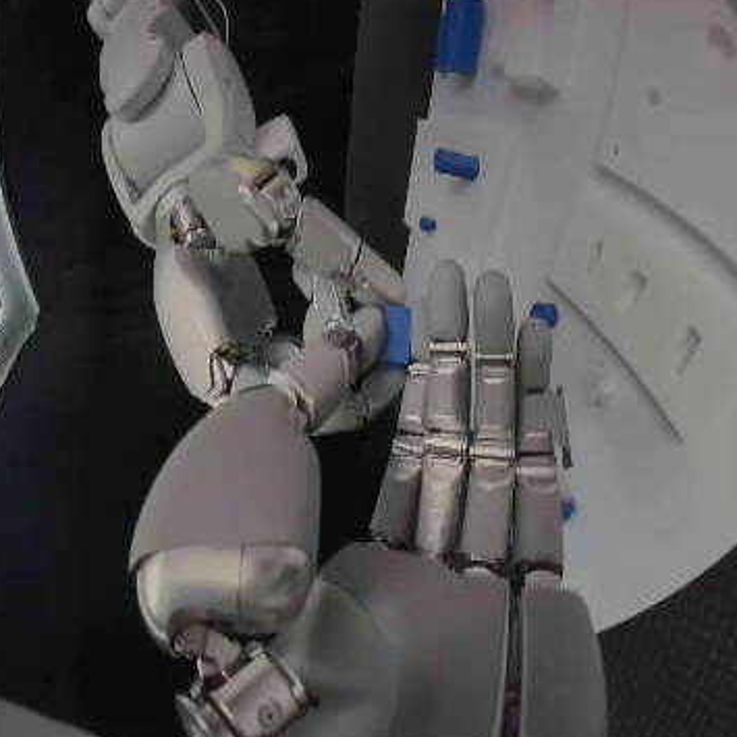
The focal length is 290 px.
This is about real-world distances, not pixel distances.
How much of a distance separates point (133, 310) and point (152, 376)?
0.518m

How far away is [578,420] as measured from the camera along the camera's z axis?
0.150 meters

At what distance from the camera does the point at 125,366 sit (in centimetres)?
91.7

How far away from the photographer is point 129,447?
27.98 inches

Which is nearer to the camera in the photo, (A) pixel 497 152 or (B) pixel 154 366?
(A) pixel 497 152

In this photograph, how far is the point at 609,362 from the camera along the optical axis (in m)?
0.126

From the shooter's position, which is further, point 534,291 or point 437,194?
point 437,194

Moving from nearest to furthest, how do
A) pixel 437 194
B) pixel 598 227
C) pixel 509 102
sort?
pixel 598 227 → pixel 509 102 → pixel 437 194

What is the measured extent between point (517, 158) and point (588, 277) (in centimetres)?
9.3

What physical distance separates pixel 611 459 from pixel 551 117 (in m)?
0.175

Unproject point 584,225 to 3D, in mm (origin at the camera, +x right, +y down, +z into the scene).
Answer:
(122, -66, 127)

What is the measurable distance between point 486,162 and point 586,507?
209 mm

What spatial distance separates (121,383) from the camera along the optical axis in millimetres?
864

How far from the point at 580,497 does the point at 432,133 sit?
288 mm

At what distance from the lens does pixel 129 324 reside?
1074 millimetres

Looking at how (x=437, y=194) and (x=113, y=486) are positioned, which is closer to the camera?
(x=437, y=194)

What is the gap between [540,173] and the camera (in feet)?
0.508

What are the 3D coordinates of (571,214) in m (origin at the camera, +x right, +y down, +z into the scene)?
(0.122, -0.075, 0.136)

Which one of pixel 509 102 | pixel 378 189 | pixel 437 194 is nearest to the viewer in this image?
pixel 509 102

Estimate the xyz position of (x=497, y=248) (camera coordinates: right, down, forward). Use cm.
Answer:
(10.2, -7.7, 20.6)

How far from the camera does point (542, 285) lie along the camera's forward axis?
0.169 metres

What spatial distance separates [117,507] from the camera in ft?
1.909
